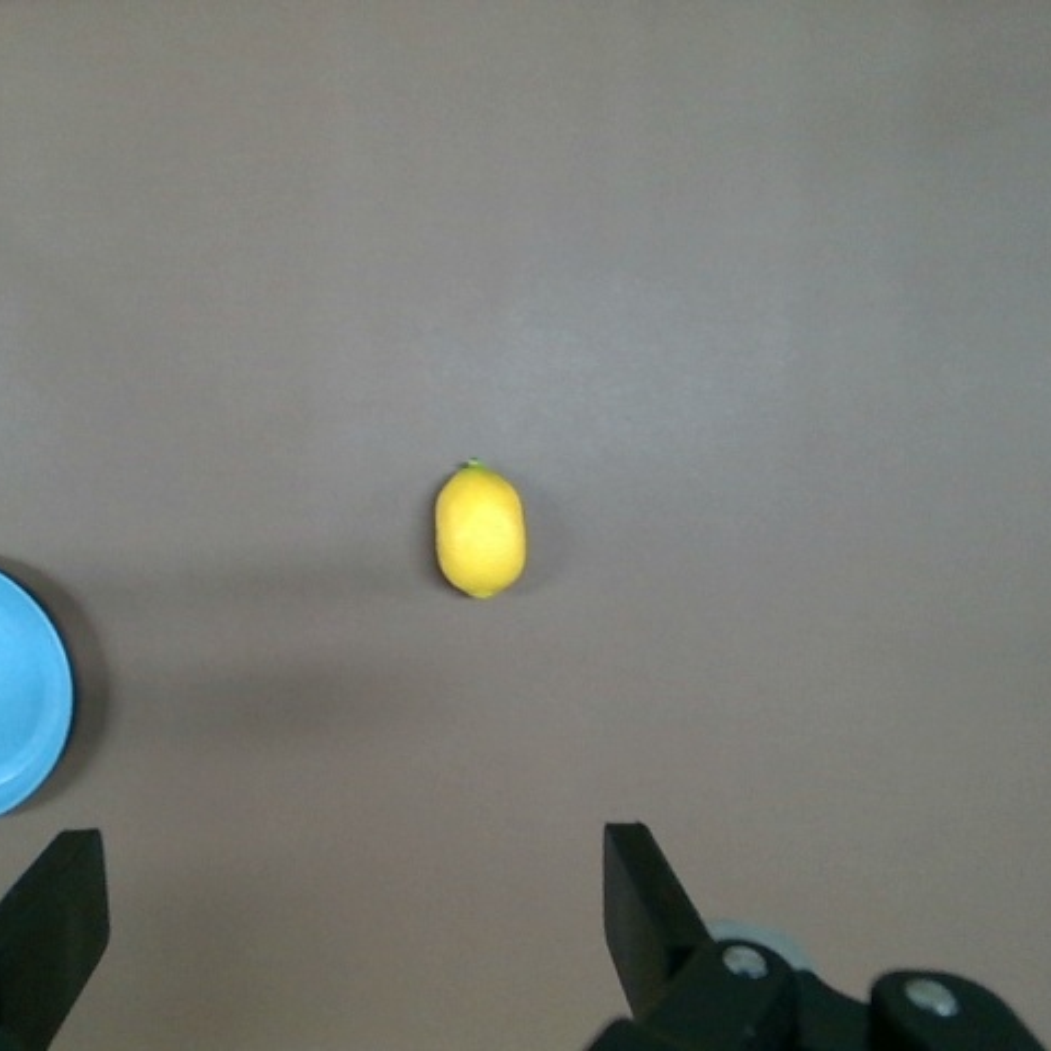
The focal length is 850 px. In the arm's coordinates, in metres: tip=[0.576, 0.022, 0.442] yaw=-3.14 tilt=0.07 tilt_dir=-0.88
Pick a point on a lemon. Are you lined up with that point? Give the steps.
Lemon: pixel (478, 502)
Spot straight below the gripper: (418, 572)
Offset right in the image: about 0.040 m
Offset up in the image: about 0.052 m
Image right, in the arm's axes = (cos(yaw), sin(yaw)) = (cos(-3.14), sin(-3.14)) = (-1.000, -0.002)
Image up, in the arm's axes = (-sin(yaw), cos(yaw)) = (0.002, -1.000)
Move = offset right * image right + offset up * image up = 0.040 * (-1.000, -0.002) + 0.052 * (0.002, -1.000) = (-0.040, -0.052) m
Goal = tip + move = (0.576, 0.022) + (-0.040, -0.052) = (0.536, -0.030) m
Length of the move = sqrt((-0.040)^2 + (-0.052)^2) = 0.066 m
Lined up (within 0.02 m)? 0.066 >= 0.02, so no
